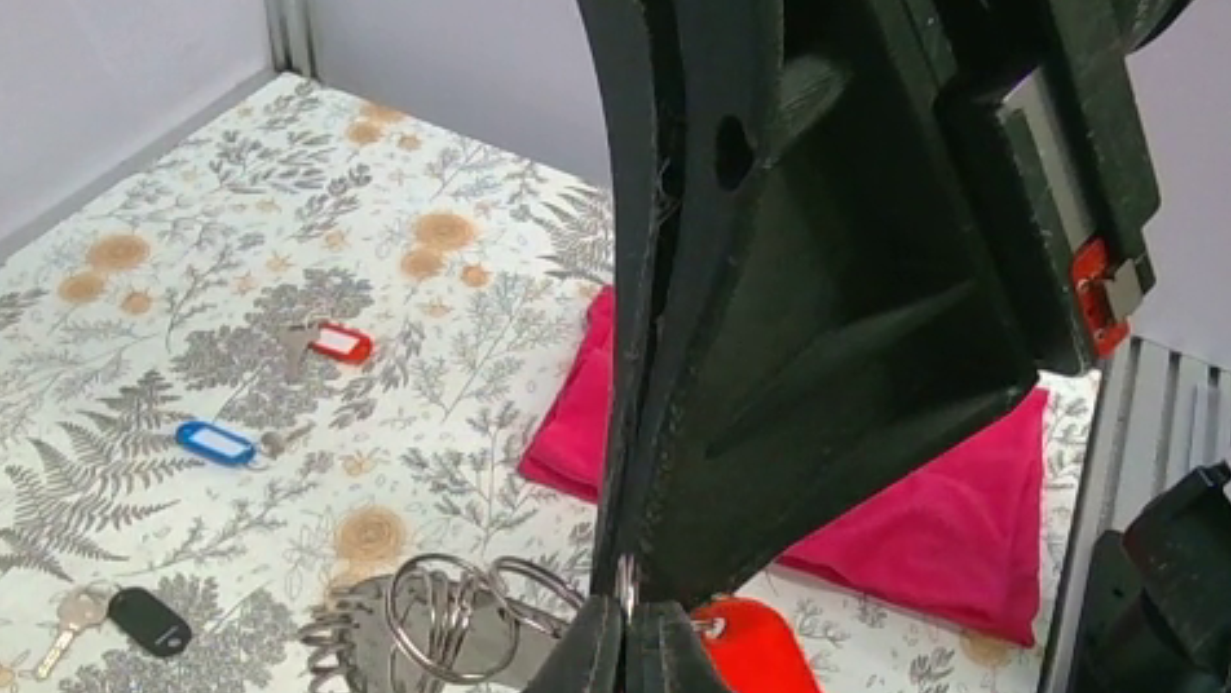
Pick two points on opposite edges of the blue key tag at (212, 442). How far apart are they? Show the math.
Real size ≈ 4.7 cm
Opposite edges: (180, 429), (252, 458)
Size in the image = √((252 - 180)² + (458 - 429)²) = 78 px
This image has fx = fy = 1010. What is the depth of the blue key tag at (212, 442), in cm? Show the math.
Depth = focal length · real size / size in the image = 1010 · 4.7 / 78 = 60.9 cm
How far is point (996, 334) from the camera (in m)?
0.16
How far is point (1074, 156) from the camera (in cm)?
14.1
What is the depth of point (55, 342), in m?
0.62
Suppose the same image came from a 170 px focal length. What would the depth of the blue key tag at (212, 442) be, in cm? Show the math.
Depth = focal length · real size / size in the image = 170 · 4.7 / 78 = 10.2 cm
